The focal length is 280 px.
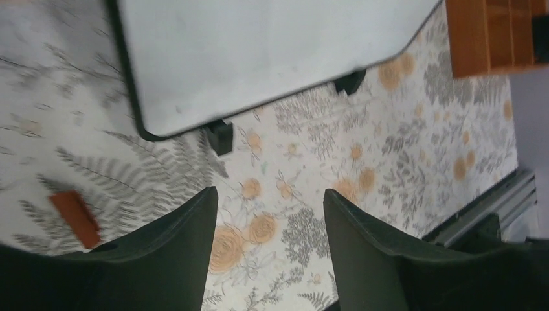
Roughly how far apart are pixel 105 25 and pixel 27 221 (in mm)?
138

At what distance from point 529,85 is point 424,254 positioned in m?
0.726

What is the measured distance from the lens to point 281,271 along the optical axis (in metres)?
0.271

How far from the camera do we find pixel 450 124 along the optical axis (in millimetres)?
433

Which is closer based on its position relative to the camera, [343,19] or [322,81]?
[343,19]

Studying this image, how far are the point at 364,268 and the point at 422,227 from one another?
367 mm

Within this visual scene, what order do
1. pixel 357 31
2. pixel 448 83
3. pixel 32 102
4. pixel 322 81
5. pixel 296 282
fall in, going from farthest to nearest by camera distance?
1. pixel 448 83
2. pixel 296 282
3. pixel 322 81
4. pixel 357 31
5. pixel 32 102

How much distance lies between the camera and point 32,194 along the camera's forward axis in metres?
0.173

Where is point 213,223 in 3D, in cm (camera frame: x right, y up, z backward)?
(-3.1, -3.2, -13.8)

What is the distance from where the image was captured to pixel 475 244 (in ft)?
1.457

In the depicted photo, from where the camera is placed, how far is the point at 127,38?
0.119m

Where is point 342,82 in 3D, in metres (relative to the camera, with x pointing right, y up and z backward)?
(0.070, 0.080, -0.294)

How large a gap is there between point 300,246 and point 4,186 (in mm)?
233

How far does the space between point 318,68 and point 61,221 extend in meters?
0.219

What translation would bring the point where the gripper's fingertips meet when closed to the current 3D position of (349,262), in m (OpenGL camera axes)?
(0.029, -0.019, 0.049)

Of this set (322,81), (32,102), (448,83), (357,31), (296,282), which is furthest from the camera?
(448,83)

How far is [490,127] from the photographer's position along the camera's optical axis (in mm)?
506

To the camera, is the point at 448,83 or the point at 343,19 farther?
the point at 448,83

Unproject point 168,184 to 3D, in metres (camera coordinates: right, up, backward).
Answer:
(-0.084, -0.021, -0.216)

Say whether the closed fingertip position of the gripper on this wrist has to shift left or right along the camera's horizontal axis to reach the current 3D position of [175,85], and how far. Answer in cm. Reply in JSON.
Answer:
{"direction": "left", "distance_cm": 5.4}

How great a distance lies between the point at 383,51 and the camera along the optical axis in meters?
0.285

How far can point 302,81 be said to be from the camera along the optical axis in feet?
0.770

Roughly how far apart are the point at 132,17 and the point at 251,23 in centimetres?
6.2

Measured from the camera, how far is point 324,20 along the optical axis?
0.617 ft

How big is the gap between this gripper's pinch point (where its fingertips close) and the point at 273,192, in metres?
0.117

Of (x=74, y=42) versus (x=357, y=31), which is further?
(x=357, y=31)

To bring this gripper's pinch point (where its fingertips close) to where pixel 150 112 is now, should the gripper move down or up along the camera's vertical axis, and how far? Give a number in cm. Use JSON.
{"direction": "up", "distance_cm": 4.5}
